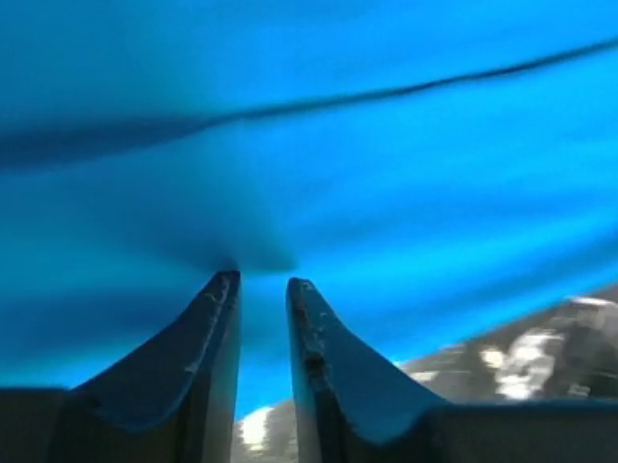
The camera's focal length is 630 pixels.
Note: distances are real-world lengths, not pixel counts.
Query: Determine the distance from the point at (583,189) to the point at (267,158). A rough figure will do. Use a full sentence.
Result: Measured in 3D, the distance from the point at (583,189) to the point at (267,158) is 12 cm.
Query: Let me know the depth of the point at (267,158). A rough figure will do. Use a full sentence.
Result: From the look of it, the point at (267,158) is 15 cm from the camera.
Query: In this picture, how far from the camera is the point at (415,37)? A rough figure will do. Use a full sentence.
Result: From the viewpoint of this photo, the point at (415,37) is 15 cm away.
